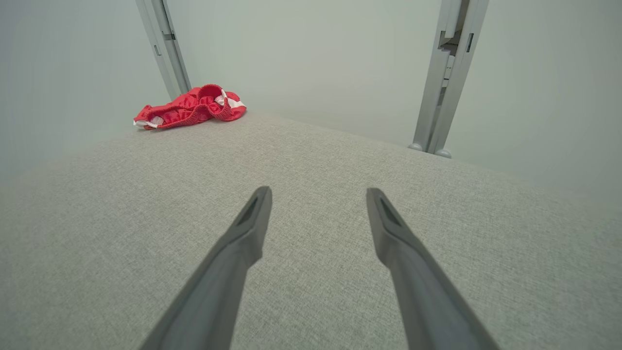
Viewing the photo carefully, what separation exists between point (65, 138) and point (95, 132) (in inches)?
3.39

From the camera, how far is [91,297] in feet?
0.619

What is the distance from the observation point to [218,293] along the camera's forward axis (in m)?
0.063

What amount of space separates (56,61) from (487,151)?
1.202m

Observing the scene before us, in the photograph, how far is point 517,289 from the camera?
170mm

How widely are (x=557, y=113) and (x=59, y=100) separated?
4.203ft

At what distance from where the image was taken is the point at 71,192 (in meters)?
0.305

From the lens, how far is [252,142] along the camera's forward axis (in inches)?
15.08

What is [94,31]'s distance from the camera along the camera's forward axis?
713mm

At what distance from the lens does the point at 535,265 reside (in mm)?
185

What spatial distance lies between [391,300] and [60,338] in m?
0.248

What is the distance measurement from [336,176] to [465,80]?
429 millimetres

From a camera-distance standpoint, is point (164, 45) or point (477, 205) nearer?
point (477, 205)

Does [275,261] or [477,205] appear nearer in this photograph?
[275,261]

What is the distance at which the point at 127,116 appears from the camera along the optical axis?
0.864m

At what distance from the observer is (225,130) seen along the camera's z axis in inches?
17.04

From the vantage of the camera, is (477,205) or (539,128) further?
(539,128)

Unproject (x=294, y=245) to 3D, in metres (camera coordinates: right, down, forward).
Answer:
(-0.015, 0.063, 0.212)

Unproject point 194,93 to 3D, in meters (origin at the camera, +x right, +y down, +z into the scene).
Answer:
(-0.246, -0.170, 0.500)

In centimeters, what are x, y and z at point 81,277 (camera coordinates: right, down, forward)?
(-20.6, 9.2, 20.4)

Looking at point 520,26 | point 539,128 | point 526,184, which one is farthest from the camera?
point 539,128

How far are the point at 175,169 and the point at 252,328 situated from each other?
24.7 centimetres

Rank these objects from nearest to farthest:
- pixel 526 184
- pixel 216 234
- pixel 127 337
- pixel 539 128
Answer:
pixel 127 337 < pixel 216 234 < pixel 526 184 < pixel 539 128
